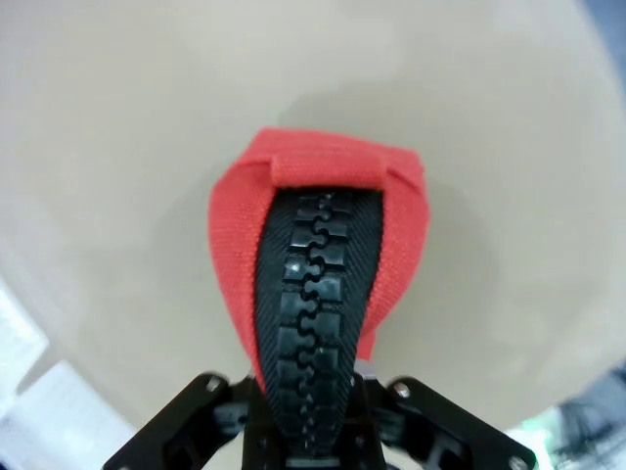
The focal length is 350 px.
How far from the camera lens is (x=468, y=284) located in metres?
0.21

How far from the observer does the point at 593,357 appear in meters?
0.22

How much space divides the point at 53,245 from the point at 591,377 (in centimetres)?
46.9

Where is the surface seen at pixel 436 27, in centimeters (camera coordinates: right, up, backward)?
(6.3, 10.8, -15.0)

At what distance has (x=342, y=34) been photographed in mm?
156

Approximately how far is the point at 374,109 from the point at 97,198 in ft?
0.60

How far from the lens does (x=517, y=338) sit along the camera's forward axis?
220 mm

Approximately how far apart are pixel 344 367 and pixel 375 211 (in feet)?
0.12

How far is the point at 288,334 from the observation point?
72 mm

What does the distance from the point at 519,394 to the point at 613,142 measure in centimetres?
20.8

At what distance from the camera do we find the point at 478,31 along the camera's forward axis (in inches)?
5.81

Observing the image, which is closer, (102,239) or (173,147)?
(173,147)

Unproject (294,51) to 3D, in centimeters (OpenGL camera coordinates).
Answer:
(-0.9, 9.6, -16.2)

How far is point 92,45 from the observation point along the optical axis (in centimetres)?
16.3

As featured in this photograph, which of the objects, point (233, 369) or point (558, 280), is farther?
point (233, 369)

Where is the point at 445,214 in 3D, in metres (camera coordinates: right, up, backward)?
(0.074, 0.015, -0.190)

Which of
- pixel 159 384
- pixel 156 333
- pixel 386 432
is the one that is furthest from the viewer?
pixel 159 384

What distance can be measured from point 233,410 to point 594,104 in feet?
0.78

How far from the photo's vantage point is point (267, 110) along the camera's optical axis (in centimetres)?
17.6

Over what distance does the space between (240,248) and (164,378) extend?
0.793 ft

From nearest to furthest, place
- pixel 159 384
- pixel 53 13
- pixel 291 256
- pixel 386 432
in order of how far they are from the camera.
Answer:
pixel 291 256 → pixel 386 432 → pixel 53 13 → pixel 159 384

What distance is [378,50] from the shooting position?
0.519ft

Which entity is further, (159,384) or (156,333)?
(159,384)
